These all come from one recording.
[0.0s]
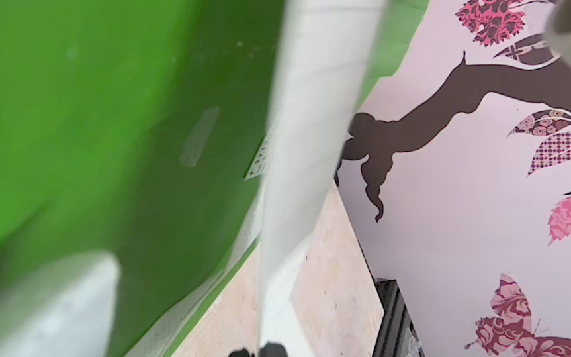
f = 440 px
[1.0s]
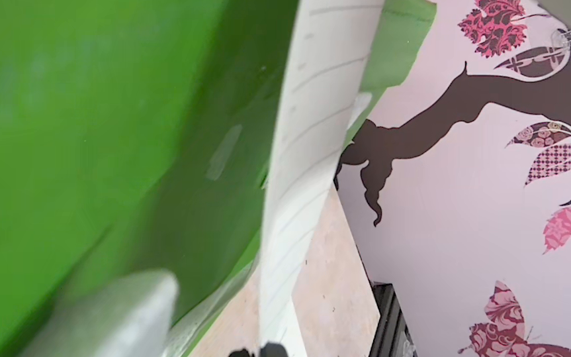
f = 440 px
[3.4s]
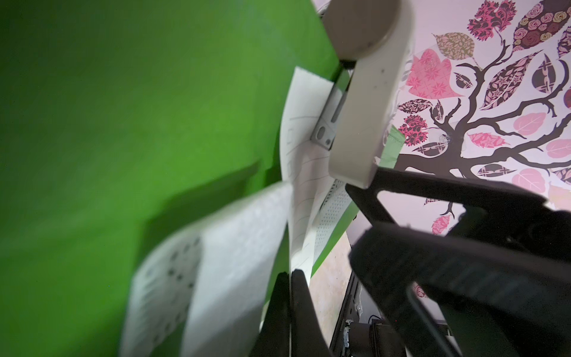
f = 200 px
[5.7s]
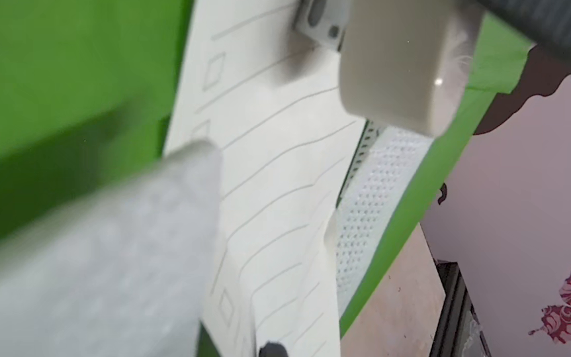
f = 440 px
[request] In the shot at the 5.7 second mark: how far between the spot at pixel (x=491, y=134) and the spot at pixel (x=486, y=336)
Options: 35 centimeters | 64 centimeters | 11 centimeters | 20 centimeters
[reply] 35 centimeters
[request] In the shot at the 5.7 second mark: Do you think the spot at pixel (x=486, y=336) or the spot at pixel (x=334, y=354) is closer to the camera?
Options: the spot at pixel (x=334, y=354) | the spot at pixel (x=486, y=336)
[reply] the spot at pixel (x=334, y=354)
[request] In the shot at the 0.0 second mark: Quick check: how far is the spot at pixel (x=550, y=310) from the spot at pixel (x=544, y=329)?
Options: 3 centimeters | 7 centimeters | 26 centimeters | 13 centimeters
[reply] 3 centimeters
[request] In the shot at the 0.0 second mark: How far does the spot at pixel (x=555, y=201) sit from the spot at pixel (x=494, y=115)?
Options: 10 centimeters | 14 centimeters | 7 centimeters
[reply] 14 centimeters
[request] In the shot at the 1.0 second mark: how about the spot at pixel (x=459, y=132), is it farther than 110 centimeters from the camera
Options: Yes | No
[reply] No
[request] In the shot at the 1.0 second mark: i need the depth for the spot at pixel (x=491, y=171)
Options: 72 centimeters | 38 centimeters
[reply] 72 centimeters
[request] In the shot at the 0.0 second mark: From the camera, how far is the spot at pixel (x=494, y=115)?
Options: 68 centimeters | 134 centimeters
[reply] 68 centimeters
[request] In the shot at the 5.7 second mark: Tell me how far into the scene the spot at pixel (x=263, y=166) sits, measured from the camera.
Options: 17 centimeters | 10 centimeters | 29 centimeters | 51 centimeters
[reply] 10 centimeters
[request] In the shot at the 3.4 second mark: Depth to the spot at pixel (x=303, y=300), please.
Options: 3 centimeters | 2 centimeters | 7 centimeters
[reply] 7 centimeters
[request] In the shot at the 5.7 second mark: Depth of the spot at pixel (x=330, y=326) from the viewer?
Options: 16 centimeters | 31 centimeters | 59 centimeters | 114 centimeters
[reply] 16 centimeters
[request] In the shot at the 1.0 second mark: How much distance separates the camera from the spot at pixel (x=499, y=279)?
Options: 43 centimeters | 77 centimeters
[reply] 77 centimeters
